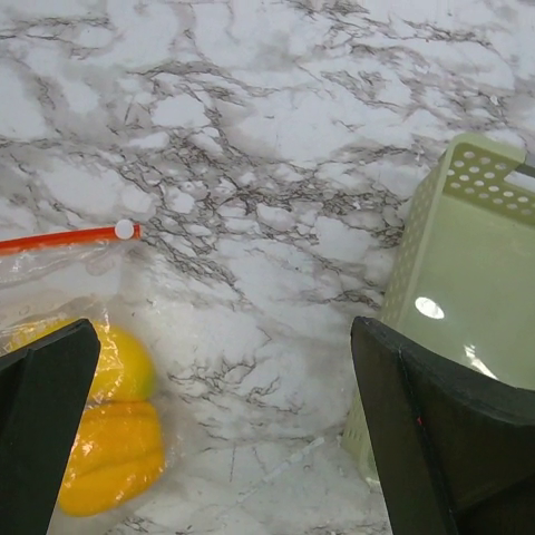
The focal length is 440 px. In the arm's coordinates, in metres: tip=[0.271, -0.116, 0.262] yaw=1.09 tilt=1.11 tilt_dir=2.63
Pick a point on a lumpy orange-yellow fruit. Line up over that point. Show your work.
Lumpy orange-yellow fruit: pixel (115, 463)
Spot straight below the gripper: (216, 360)
Gap right in the picture ≈ -0.072 m
Gap up in the picture ≈ -0.074 m
Picture right, in the arm's axes = (cos(yaw), sin(yaw)) = (cos(1.09), sin(1.09)) = (0.462, 0.887)
Picture up, in the arm's axes = (-sin(yaw), cos(yaw)) = (-0.887, 0.462)
Move = gap right * picture right + gap up * picture up = -0.072 * (0.462, 0.887) + (-0.074) * (-0.887, 0.462) = (0.032, -0.098) m
New position = tip + move = (0.271, -0.116) + (0.032, -0.098) = (0.303, -0.214) m
Distance to move = sqrt(0.032^2 + (-0.098)^2) = 0.103 m
Lined up before the move (within 0.02 m)? 0.103 >= 0.02, so no
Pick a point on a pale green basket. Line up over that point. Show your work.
Pale green basket: pixel (492, 289)
Spot straight below the gripper: (216, 360)
Gap right in the picture ≈ 0.265 m
Gap up in the picture ≈ 0.066 m
Picture right, in the arm's axes = (cos(yaw), sin(yaw)) = (cos(1.09), sin(1.09)) = (0.462, 0.887)
Picture up, in the arm's axes = (-sin(yaw), cos(yaw)) = (-0.887, 0.462)
Move = gap right * picture right + gap up * picture up = 0.265 * (0.462, 0.887) + 0.066 * (-0.887, 0.462) = (0.064, 0.266) m
New position = tip + move = (0.271, -0.116) + (0.064, 0.266) = (0.335, 0.150) m
Distance to move = sqrt(0.064^2 + 0.266^2) = 0.274 m
Lined up before the move (within 0.02 m)? 0.274 >= 0.02, so no
